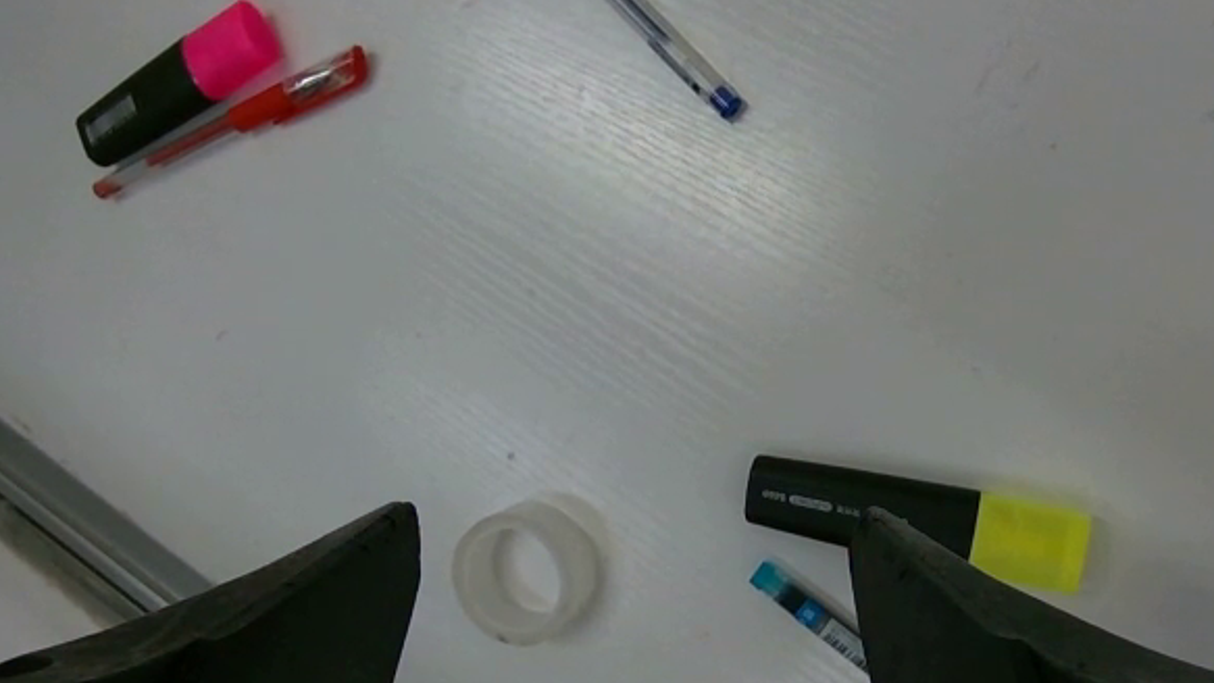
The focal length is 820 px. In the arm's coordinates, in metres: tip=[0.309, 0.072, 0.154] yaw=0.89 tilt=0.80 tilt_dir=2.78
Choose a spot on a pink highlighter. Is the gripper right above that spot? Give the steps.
Pink highlighter: at (221, 55)
Going straight down, the gripper lands at: (775, 428)
Offset right in the image ≈ -0.213 m
Offset up in the image ≈ 0.139 m
Image right, in the arm's axes = (cos(yaw), sin(yaw)) = (cos(0.89), sin(0.89)) = (0.629, 0.777)
Image up, in the arm's axes = (-sin(yaw), cos(yaw)) = (-0.777, 0.629)
Move = offset right × image right + offset up × image up = -0.213 × (0.629, 0.777) + 0.139 × (-0.777, 0.629) = (-0.242, -0.078) m
Target = tip + move = (0.309, 0.072) + (-0.242, -0.078) = (0.067, -0.006) m
Length of the move = √((-0.242)² + (-0.078)²) = 0.254 m
Lined up (within 0.02 m)? 0.254 ≥ 0.02, so no
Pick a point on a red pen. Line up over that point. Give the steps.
Red pen: at (342, 71)
Going straight down, the gripper lands at: (775, 428)
Offset right in the image ≈ -0.165 m
Offset up in the image ≈ 0.131 m
Image right, in the arm's axes = (cos(yaw), sin(yaw)) = (cos(0.89), sin(0.89)) = (0.629, 0.777)
Image up, in the arm's axes = (-sin(yaw), cos(yaw)) = (-0.777, 0.629)
Move = offset right × image right + offset up × image up = -0.165 × (0.629, 0.777) + 0.131 × (-0.777, 0.629) = (-0.206, -0.046) m
Target = tip + move = (0.309, 0.072) + (-0.206, -0.046) = (0.103, 0.026) m
Length of the move = √((-0.206)² + (-0.046)²) = 0.211 m
Already lined up (within 0.02 m)? 0.211 ≥ 0.02, so no
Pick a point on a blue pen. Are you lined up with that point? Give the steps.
Blue pen: at (709, 86)
Going straight down, the gripper lands at: (775, 428)
Offset right in the image ≈ -0.023 m
Offset up in the image ≈ 0.114 m
Image right, in the arm's axes = (cos(yaw), sin(yaw)) = (cos(0.89), sin(0.89)) = (0.629, 0.777)
Image up, in the arm's axes = (-sin(yaw), cos(yaw)) = (-0.777, 0.629)
Move = offset right × image right + offset up × image up = -0.023 × (0.629, 0.777) + 0.114 × (-0.777, 0.629) = (-0.103, 0.054) m
Target = tip + move = (0.309, 0.072) + (-0.103, 0.054) = (0.206, 0.126) m
Length of the move = √((-0.103)² + 0.054²) = 0.116 m
Lined up (within 0.02 m)? 0.116 ≥ 0.02, so no
